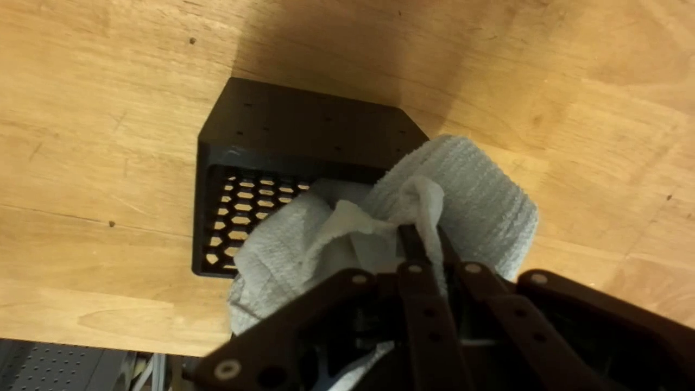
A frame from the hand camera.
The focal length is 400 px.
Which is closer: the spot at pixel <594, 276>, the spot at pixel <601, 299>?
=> the spot at pixel <601, 299>
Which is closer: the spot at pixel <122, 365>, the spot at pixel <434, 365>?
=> the spot at pixel <434, 365>
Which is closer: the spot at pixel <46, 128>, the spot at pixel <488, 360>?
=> the spot at pixel <488, 360>
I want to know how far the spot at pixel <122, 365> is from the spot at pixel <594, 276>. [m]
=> about 1.113 metres
